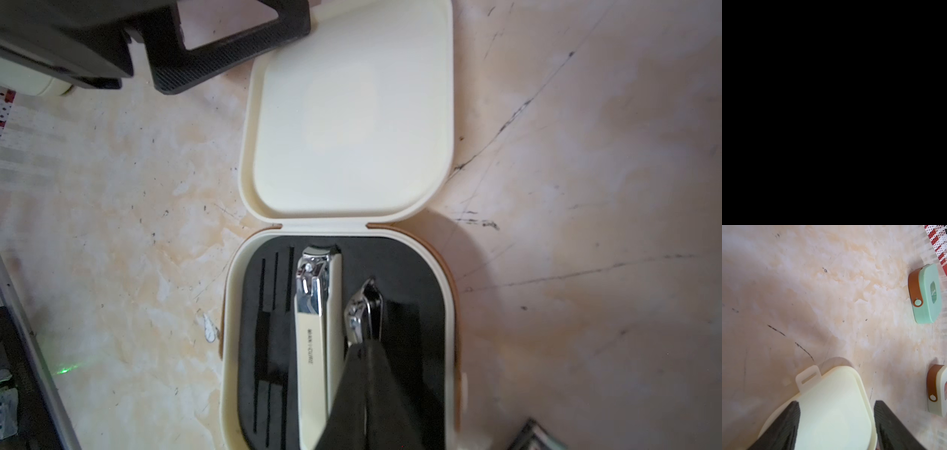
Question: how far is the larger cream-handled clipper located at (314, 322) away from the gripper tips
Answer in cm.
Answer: 2.4

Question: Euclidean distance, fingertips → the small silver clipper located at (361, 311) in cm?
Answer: 1.9

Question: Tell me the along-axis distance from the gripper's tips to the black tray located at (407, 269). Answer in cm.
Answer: 1.8

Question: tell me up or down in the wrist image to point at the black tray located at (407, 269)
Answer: up

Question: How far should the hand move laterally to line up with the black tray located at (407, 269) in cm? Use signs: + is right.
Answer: 1.7

